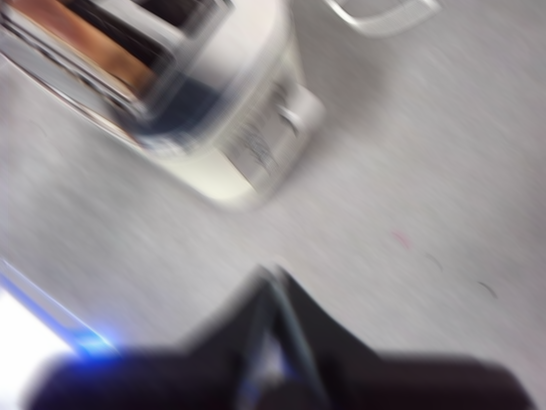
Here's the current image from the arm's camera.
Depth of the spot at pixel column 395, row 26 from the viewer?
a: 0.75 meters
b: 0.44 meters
b
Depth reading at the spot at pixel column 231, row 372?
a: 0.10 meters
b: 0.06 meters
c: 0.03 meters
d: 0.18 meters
b
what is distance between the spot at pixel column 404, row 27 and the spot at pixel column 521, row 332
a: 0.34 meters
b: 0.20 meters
a
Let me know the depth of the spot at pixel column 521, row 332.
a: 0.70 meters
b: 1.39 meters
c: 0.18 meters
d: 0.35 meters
d
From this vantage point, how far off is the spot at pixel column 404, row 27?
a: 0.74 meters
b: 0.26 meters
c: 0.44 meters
c
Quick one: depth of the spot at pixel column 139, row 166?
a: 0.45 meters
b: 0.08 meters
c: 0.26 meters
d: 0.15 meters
a
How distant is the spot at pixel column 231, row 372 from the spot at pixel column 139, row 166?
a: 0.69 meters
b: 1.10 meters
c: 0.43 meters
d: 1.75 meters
c
